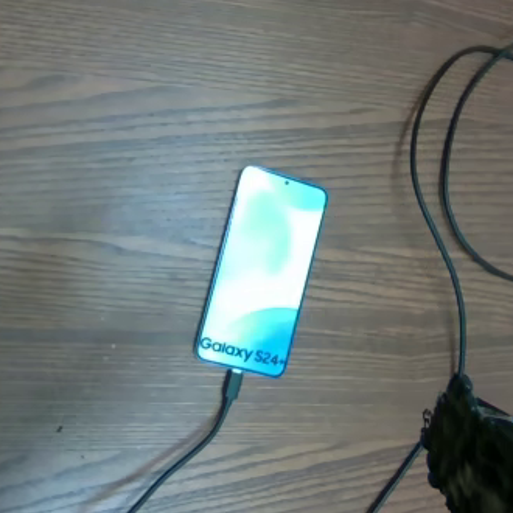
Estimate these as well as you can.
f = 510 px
- Approach-axis distance from fingertips to the phone @ (279, 207), please. Give it in meters.
= 0.304
- How far apart sideways are the gripper tips and the phone @ (279, 207), and in what direction? Give it in meters.
= right: 0.062
